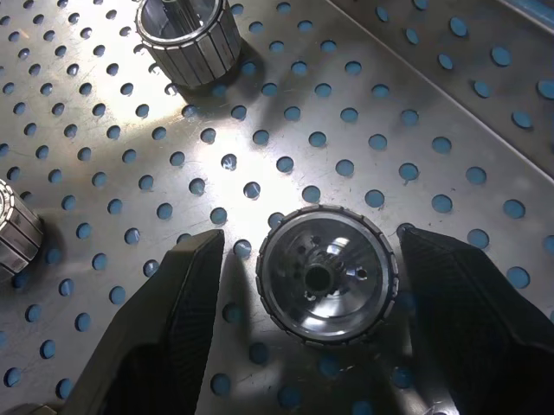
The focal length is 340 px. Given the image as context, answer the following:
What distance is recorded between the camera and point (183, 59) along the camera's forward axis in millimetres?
127

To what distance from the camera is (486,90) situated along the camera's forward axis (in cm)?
11.7

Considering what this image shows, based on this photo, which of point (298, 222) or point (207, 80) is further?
point (207, 80)

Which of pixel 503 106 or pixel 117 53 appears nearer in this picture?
pixel 503 106

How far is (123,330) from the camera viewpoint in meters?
0.063

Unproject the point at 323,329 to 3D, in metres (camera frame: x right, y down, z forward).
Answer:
(0.012, 0.031, 0.089)

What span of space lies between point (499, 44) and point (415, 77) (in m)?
0.029

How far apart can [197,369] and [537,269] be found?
0.324ft

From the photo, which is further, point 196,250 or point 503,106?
point 503,106

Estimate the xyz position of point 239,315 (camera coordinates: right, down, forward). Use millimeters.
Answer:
(-11, 33, 109)

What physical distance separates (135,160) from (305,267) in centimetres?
8.4

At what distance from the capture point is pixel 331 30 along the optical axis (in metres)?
0.139

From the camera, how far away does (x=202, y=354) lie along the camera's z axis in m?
0.081

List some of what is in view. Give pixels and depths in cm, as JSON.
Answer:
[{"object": "steel tray", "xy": [260, 172], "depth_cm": 12.5}, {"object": "small shiny ribbed metal roller", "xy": [326, 274], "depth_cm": 9.2}]

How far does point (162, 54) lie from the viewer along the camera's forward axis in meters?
0.126

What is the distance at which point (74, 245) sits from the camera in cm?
12.8

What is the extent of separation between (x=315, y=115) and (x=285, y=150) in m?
0.018

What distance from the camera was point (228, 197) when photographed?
0.124 metres
